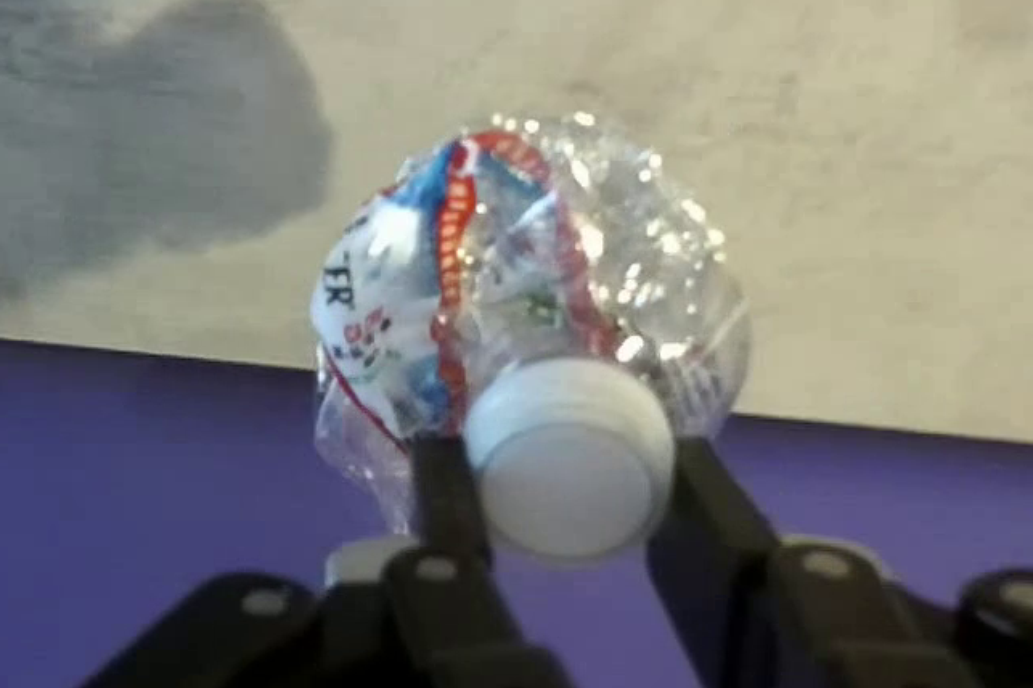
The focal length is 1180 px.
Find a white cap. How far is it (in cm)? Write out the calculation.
Pixel: (567, 425)
Endpoints: (546, 360), (602, 556)
Apparent size = sqrt((602 - 546)^2 + (556 - 360)^2) = 204 px
Physical size ≈ 2.8 cm
Depth = focal length * physical size / apparent size = 1180 * 2.8 / 204 = 16.2 cm
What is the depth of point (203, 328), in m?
0.467
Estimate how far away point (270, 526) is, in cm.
47.2
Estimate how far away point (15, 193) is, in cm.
43.4
